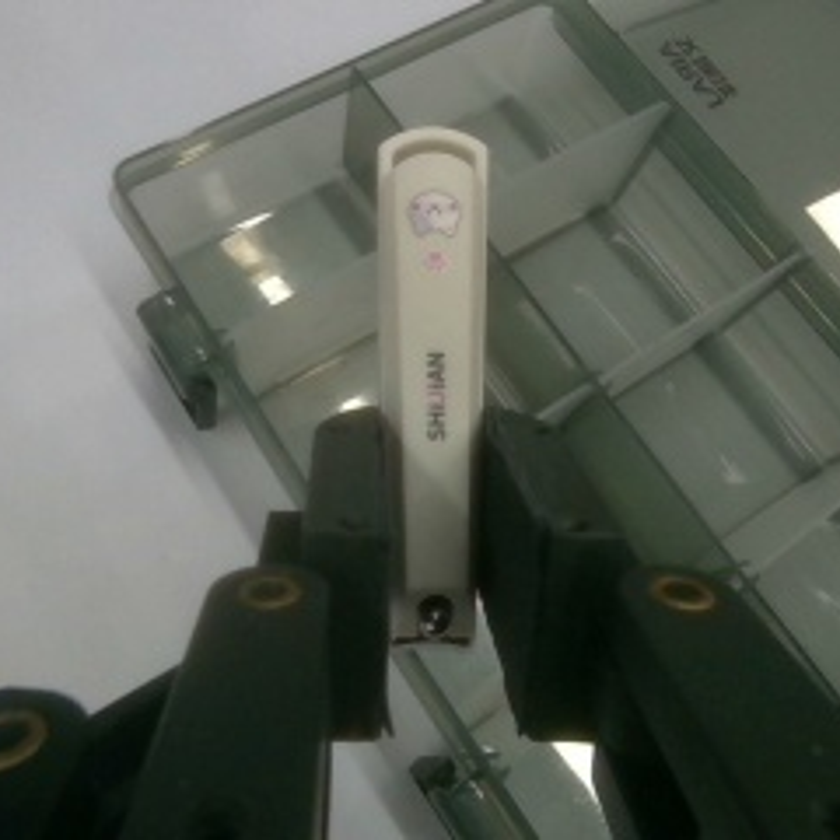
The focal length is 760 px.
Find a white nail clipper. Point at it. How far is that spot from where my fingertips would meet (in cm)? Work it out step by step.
Where the fingertips would meet: at (419, 464), depth ≈ 11.2 cm
White nail clipper: at (435, 159), depth ≈ 8.7 cm
Ahead = object depth - fingertip depth = 8.7 - 11.2 = -2.5 cm
Right of the fingertips ≈ 0.0 cm
Down from the fingertips ≈ -3.6 cm
Total distance = √(ahead² + right² + down²) = √((-2.5)² + 0.0² + (-3.6)²) = 4.4 cm
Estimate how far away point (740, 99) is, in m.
0.23
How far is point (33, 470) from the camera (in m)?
0.18
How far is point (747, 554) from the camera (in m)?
0.17
